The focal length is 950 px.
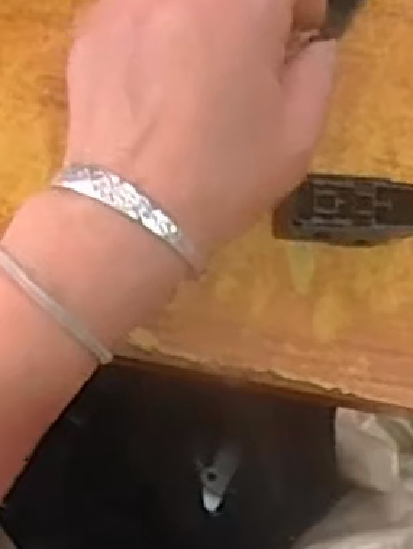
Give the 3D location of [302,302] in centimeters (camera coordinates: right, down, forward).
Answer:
(3.6, 1.1, 36.7)

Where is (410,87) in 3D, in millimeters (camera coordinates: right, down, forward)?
(81, -75, 390)

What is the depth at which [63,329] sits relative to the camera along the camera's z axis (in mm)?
294

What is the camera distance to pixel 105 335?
306 mm

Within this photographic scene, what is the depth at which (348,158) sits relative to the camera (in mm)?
383

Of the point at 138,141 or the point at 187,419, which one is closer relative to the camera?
the point at 138,141

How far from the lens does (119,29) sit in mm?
326

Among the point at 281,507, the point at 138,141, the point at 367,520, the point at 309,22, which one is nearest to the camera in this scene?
the point at 138,141

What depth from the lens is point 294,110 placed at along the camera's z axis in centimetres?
33.9

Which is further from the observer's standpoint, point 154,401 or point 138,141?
point 154,401

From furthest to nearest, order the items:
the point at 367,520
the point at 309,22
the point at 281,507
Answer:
the point at 281,507
the point at 367,520
the point at 309,22

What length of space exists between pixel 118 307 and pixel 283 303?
8.4 cm

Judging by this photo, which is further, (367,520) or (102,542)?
(102,542)

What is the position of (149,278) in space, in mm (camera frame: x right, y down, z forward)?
(-19, 1, 309)

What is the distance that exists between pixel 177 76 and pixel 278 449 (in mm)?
349

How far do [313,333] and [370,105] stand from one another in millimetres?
97

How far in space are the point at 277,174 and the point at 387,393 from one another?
94 millimetres

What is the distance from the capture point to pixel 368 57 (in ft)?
1.284

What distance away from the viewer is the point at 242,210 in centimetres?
32.5

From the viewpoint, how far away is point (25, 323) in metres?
0.292

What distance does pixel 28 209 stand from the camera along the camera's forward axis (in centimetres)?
32.1

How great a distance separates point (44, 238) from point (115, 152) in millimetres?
37
